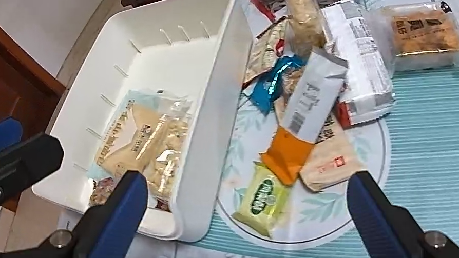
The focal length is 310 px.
(1) hey, quick one: if someone slid the green packet at column 261, row 205 over to the white bin at column 190, row 43, would it be getting closer to the camera or farther from it?
Solution: farther
(2) Moving the pale snack packet at column 310, row 105 so it sits at the white bin at column 190, row 43: farther from the camera, or closer to the camera?
Solution: farther
(3) To end up at the white bin at column 190, row 43, should the pale snack packet at column 310, row 105 be nudged left or right?
Solution: left
(4) I'm trying to figure out the layout here. Is the green packet at column 261, row 205 on the left or the right of the white bin at column 190, row 43 in the photo?
Solution: right
(5) Image-space vertical direction of the pale snack packet at column 310, row 105 relative to the white bin at column 190, row 43: up or down?
Solution: down
(6) Which direction on screen, down or up, brings the white bin at column 190, row 43 to the green packet at column 261, row 205?
Solution: down
